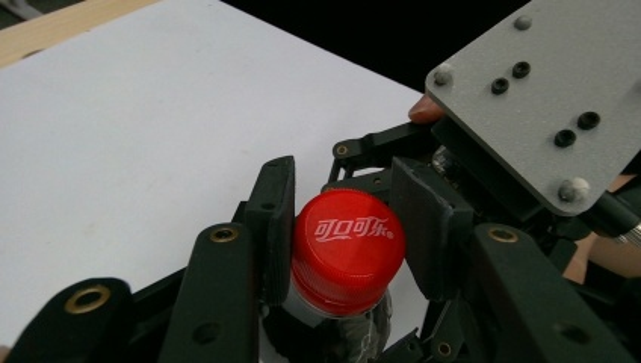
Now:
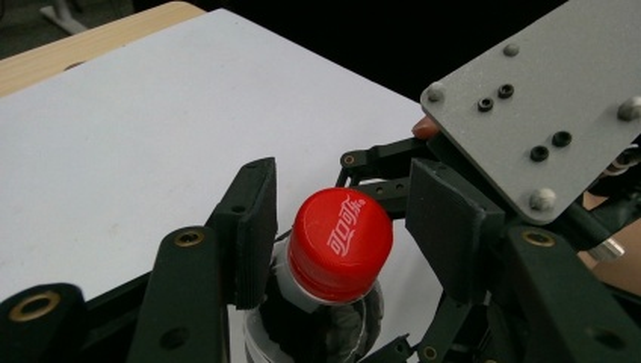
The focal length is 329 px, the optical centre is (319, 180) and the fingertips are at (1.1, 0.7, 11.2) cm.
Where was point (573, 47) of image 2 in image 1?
[596, 16]
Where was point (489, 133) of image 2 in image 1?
[505, 118]
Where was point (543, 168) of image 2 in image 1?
[570, 154]
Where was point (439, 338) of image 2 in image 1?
[451, 331]
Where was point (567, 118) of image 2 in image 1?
[592, 97]
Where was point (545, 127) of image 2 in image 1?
[568, 109]
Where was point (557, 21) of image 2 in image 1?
out of view
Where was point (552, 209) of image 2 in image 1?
[585, 200]
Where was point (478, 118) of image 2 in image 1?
[492, 101]
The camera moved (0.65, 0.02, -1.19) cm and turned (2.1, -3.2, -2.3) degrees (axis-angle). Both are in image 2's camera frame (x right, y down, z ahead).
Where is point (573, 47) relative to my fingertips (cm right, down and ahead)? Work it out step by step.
Match in image 1: (596, 16)
Lens distortion: small
Without the rotation = (596, 16) rotated by (-2.1, 3.2, 2.3) degrees = (630, 35)
Disparity in x = 630 - 573 = 57 px
Pixels from centre = 630 - 319 = 311 px
Depth = (focal length * move right - pixels from centre * move ahead) / disparity = (329 * 0.65 - 311 * (-1.19)) / 57 = (213.85 - (-370.09)) / 57 = 583.94 / 57 = 10.2 cm
Right of the camera = (x - centre x) * depth / focal length = (573 - 319) * 10.2 / 329 = 7.9 cm
Down from the camera = (y - centre y) * depth / focal length = (47 - 180) * 10.2 / 329 = -4.1 cm
Offset = (right, down, depth) - fingertips = (7.9, -4.1, 10.2) - (1.1, 0.7, 11.2) = (6.8, -4.8, -1.0) cm
Is that point where the fingertips would close? no
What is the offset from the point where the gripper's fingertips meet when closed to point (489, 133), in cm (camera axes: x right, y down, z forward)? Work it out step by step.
Match in image 1: (505, 118)
Lens distortion: small
Without the rotation = (505, 118) rotated by (-2.1, 3.2, 2.3) degrees = (531, 137)
Disparity in x = 531 - 489 = 42 px
Pixels from centre = 531 - 319 = 212 px
Depth = (focal length * move right - pixels from centre * move ahead) / disparity = (329 * 0.65 - 212 * (-1.19)) / 42 = (213.85 - (-252.28)) / 42 = 466.13 / 42 = 11.1 cm
Right of the camera = (x - centre x) * depth / focal length = (489 - 319) * 11.1 / 329 = 5.7 cm
Down from the camera = (y - centre y) * depth / focal length = (133 - 180) * 11.1 / 329 = -1.6 cm
Offset = (right, down, depth) - fingertips = (5.7, -1.6, 11.1) - (1.1, 0.7, 11.2) = (4.6, -2.3, -0.1) cm
Is that point where the fingertips would close? no
